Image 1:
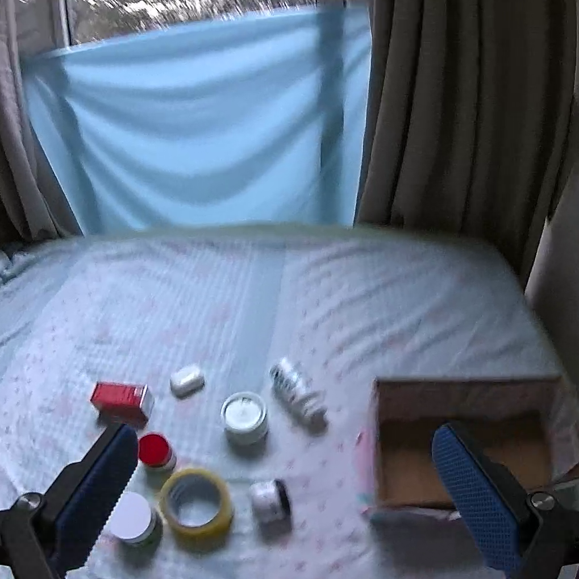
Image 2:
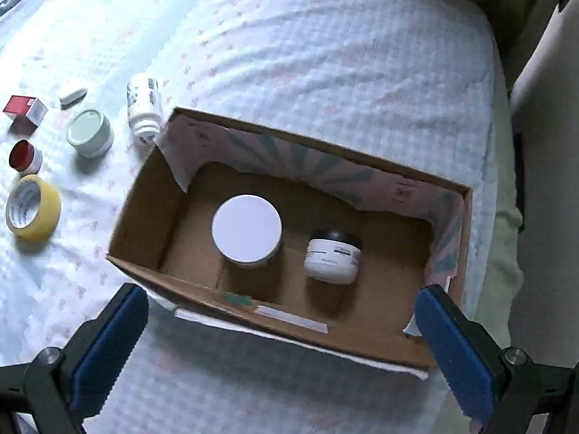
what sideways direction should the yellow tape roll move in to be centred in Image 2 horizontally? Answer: right
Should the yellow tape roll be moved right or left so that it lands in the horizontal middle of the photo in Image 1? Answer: right
